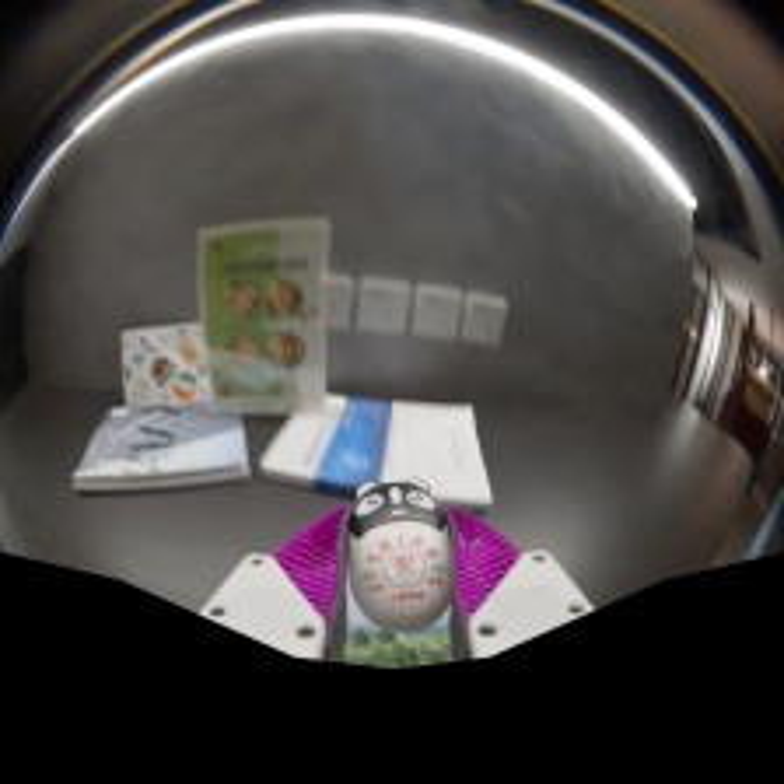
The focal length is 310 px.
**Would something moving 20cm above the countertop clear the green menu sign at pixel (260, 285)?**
no

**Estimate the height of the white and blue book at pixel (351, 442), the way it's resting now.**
The white and blue book at pixel (351, 442) rises 3.0cm from the countertop.

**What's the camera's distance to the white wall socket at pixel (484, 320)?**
The white wall socket at pixel (484, 320) lies at roughly 58.5cm from the camera.

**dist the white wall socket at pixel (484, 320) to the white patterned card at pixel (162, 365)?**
The straight-line distance between the white wall socket at pixel (484, 320) and the white patterned card at pixel (162, 365) is 64.2cm.

